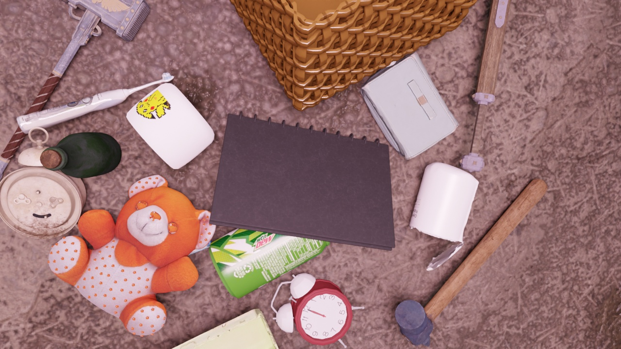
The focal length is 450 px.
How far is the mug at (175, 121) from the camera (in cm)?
56.0
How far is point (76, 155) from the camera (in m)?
0.47
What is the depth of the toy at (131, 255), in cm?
55.7
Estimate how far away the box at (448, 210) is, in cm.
63.9
